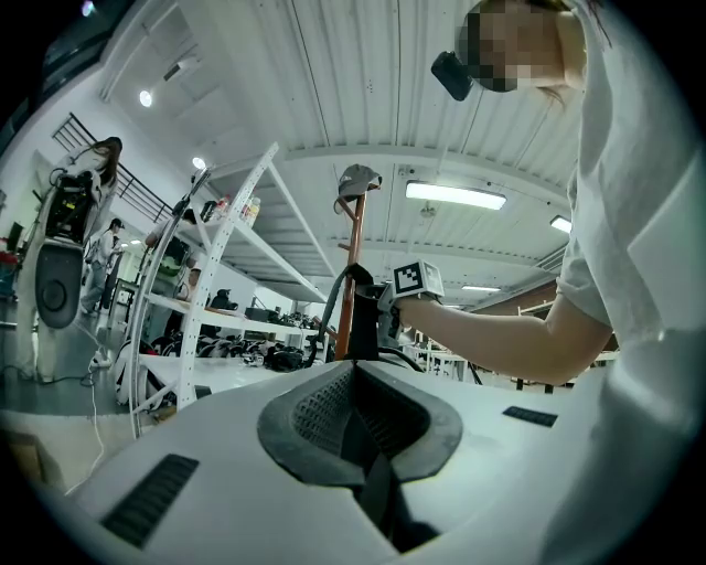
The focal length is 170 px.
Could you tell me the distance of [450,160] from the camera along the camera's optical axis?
131.2 centimetres

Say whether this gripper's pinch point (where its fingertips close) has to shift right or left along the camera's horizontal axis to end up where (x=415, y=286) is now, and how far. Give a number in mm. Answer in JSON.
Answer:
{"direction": "right", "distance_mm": 102}

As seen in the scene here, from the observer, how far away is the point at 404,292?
0.935 ft

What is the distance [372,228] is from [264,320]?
97.54 inches

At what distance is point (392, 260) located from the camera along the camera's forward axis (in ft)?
12.719

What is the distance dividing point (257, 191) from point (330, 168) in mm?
1215

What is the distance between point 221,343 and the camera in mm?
1291

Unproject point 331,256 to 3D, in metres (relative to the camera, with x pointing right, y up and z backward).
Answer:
(-0.482, 0.584, -3.961)

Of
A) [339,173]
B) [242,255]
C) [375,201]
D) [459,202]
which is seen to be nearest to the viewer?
[242,255]

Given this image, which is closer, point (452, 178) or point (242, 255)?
point (242, 255)

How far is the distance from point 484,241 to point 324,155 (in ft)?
10.109

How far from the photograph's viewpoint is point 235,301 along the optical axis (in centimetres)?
353.6

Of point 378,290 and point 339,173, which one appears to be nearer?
point 378,290

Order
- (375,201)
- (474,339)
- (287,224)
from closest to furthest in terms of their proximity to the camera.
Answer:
(474,339) < (287,224) < (375,201)

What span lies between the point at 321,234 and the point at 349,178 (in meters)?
2.856

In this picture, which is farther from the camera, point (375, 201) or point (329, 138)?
point (375, 201)

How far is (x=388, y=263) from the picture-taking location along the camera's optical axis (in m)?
3.979

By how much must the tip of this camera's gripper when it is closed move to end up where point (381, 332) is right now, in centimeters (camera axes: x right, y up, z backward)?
(5.1, -5.1, -21.3)

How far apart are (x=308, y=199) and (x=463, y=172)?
2148 mm

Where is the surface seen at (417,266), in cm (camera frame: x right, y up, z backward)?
(11.8, 2.6, -28.5)

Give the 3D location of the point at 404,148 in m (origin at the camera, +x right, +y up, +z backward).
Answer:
(0.541, 1.359, -1.401)

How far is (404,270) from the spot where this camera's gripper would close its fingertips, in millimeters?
221

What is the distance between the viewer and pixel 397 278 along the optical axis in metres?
0.302

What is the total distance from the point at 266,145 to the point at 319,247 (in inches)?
55.04

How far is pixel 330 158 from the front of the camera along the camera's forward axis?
4.945 feet

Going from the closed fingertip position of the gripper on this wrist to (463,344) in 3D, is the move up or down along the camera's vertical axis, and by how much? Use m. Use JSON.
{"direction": "down", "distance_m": 0.052}

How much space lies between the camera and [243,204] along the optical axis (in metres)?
0.641
